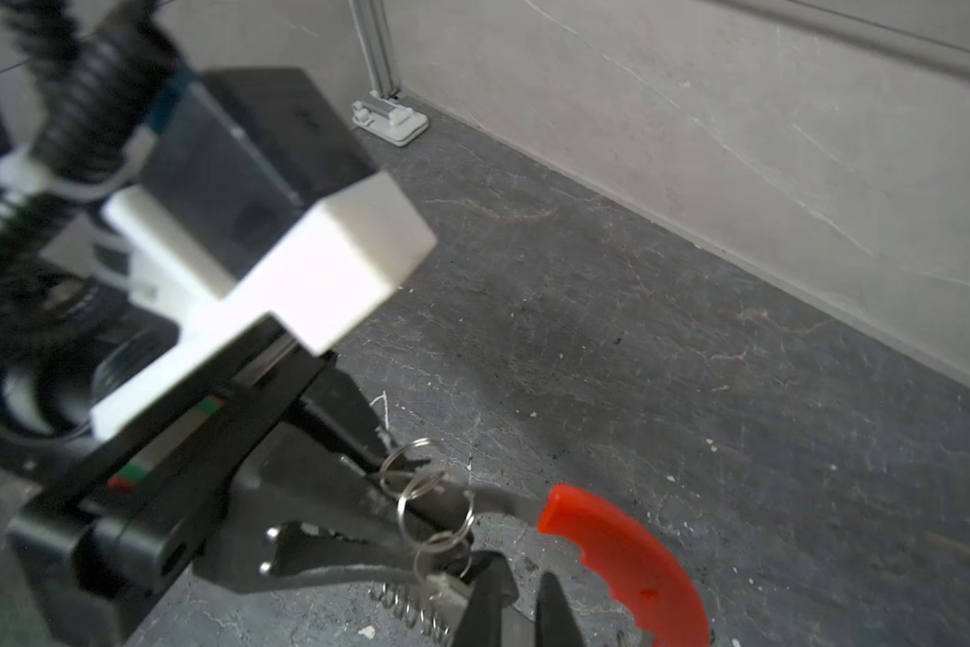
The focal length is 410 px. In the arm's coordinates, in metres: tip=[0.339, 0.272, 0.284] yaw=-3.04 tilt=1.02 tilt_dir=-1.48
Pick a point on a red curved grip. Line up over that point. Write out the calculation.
Red curved grip: pixel (627, 557)
Where the gripper would land: (520, 620)
Error right in the picture ≈ 0.034 m
Error up in the picture ≈ 0.013 m
Picture right, in the arm's axes = (cos(yaw), sin(yaw)) = (cos(-3.04), sin(-3.04)) = (-0.995, -0.101)
Picture up, in the arm's axes = (-sin(yaw), cos(yaw)) = (0.101, -0.995)
Move = error right * picture right + error up * picture up = 0.034 * (-0.995, -0.101) + 0.013 * (0.101, -0.995) = (-0.033, -0.016) m
New position = tip + move = (0.339, 0.272) + (-0.033, -0.016) = (0.306, 0.256) m
Length of the move = sqrt((-0.033)^2 + (-0.016)^2) = 0.037 m
Lined up to begin with (within 0.02 m)? 0.037 >= 0.02, so no
